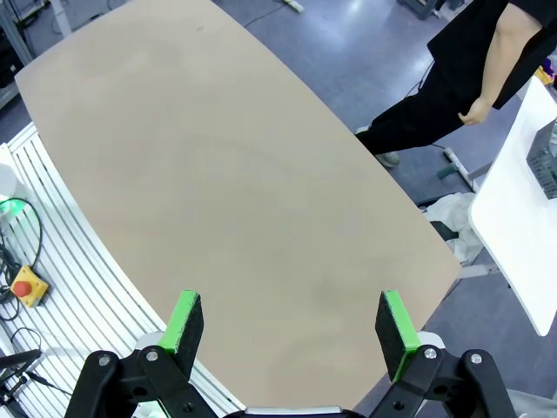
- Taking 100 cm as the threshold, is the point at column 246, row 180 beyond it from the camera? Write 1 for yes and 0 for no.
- 0
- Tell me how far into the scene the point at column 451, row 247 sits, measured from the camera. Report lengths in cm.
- 127.4 cm
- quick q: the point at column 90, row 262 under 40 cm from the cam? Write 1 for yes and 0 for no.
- 0
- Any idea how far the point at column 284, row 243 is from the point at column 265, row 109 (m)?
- 0.315 m
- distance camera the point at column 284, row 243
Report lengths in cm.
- 64.1 cm
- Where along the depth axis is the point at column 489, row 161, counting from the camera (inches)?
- 81.6 in
